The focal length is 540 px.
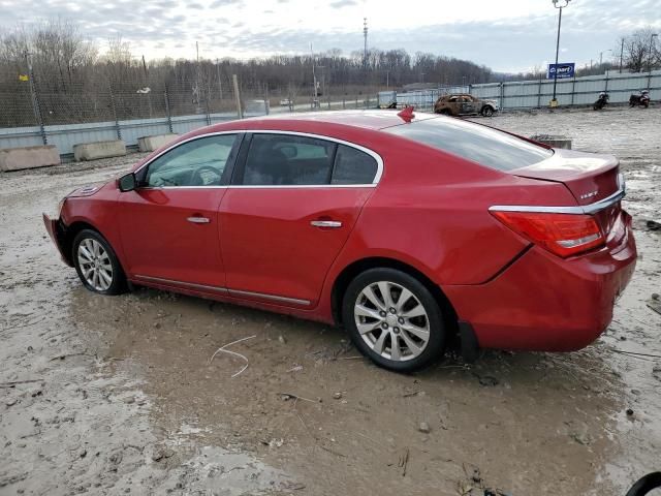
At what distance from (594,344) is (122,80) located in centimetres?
2453

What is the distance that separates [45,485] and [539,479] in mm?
2344

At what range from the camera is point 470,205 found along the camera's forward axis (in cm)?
293

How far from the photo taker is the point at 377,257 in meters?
3.26

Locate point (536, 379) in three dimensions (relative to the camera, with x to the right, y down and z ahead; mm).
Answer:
(1263, 807, 3312)

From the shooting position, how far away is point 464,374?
3402 mm

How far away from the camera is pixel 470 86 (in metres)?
46.8

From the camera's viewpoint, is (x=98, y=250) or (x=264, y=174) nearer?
(x=264, y=174)

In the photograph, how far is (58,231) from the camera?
17.2 ft

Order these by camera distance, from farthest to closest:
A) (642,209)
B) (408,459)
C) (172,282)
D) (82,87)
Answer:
(82,87)
(642,209)
(172,282)
(408,459)

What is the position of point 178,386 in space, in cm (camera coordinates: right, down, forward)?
(-98, 89, 346)

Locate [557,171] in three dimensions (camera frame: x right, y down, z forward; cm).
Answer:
(129, -44, 307)

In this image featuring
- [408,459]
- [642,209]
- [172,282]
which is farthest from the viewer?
[642,209]

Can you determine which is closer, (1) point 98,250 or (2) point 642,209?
(1) point 98,250

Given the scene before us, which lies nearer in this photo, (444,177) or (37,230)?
(444,177)

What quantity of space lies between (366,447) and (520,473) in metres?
0.75

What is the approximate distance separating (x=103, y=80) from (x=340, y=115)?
73.7 feet

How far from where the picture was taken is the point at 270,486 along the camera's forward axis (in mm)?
2537

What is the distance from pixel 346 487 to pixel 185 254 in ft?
7.81

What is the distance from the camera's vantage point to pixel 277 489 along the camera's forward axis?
2516mm

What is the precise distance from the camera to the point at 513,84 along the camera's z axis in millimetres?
42969

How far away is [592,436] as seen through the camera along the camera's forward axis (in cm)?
276

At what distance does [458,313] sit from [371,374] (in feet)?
2.48
